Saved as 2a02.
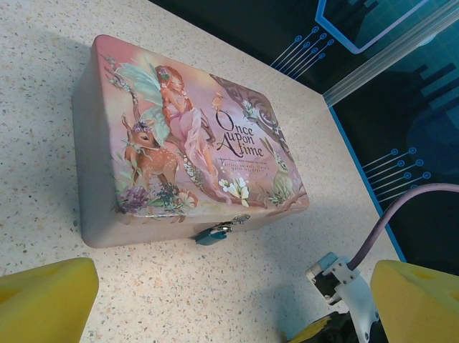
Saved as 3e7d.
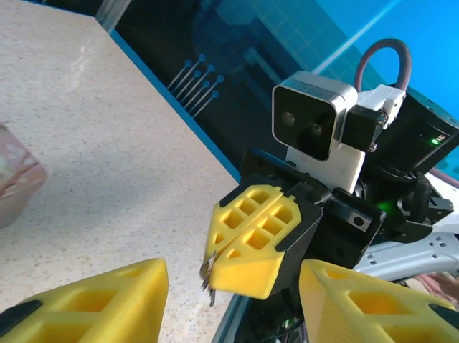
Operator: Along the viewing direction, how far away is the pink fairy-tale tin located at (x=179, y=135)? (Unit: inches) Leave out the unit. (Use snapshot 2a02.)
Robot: 10.0
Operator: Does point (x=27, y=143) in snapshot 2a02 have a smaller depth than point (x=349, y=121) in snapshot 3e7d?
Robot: nope
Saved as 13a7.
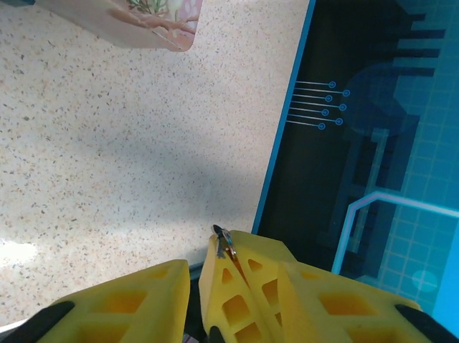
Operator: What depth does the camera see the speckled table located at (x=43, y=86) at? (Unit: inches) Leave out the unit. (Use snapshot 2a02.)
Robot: 11.2
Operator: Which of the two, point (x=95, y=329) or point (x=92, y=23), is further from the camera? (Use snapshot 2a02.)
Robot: point (x=92, y=23)
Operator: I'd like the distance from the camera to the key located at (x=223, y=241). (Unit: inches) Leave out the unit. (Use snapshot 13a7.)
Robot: 4.8
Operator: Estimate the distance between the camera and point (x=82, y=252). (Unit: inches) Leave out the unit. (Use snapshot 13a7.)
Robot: 11.9
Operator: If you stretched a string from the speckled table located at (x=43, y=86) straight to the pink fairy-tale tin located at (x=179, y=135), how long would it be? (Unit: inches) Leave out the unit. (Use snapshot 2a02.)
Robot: 6.3
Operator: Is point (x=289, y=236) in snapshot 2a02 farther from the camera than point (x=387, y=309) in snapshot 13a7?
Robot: yep
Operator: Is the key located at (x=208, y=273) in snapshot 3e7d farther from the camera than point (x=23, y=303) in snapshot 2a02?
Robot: yep
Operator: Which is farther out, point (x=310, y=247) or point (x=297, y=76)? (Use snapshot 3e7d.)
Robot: point (x=310, y=247)
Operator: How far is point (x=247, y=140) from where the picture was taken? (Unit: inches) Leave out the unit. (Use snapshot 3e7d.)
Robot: 29.7
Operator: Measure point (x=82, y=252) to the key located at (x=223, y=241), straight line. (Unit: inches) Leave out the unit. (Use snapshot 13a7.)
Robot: 9.8
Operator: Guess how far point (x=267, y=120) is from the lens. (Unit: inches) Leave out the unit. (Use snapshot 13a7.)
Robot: 25.0
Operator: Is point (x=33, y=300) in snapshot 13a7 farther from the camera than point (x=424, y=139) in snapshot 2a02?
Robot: nope
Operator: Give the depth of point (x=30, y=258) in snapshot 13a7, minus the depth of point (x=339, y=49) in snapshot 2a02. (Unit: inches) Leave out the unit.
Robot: -19.2
